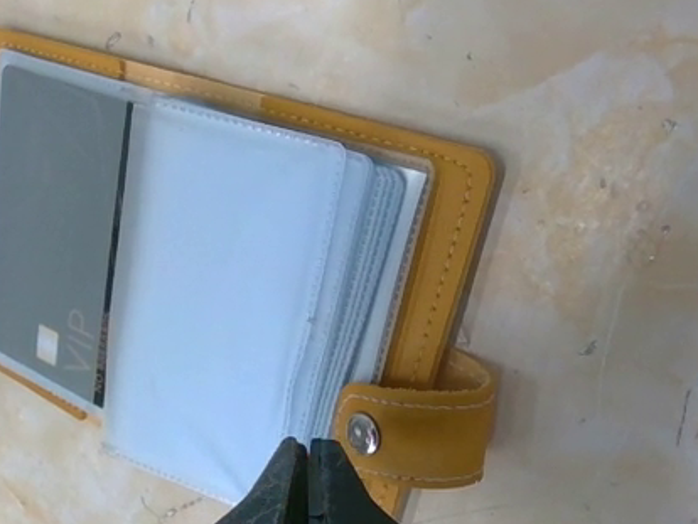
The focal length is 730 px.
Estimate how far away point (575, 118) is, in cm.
13.9
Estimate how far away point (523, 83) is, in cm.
14.2
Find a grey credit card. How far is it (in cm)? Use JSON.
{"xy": [61, 125], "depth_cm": 19.1}
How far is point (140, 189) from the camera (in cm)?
18.1
